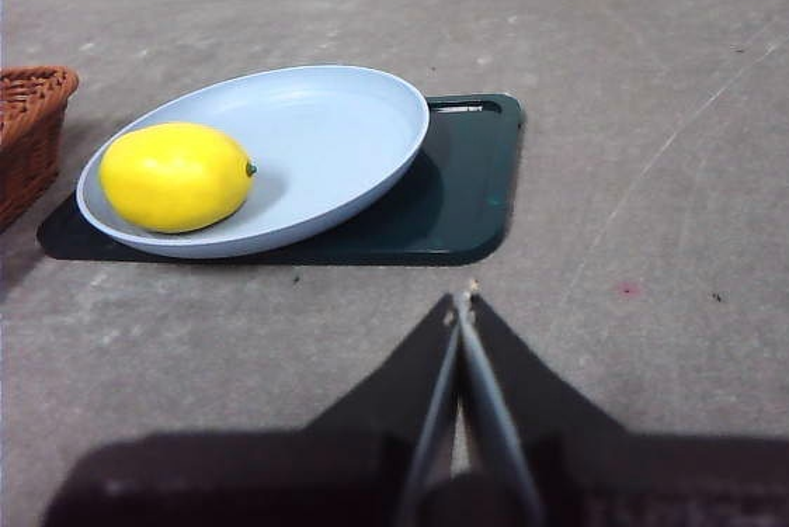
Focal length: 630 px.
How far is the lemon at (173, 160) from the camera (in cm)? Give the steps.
True span: about 5.7 cm
Endpoints: (166, 122), (188, 231)
Span in the image = sqrt((188 - 166)^2 + (231 - 122)^2) = 111 px
Depth = focal length * true span / span in the image = 630 * 5.7 / 111 = 32.4 cm
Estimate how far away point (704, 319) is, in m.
0.266
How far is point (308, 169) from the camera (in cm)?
38.0
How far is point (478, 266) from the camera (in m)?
0.309
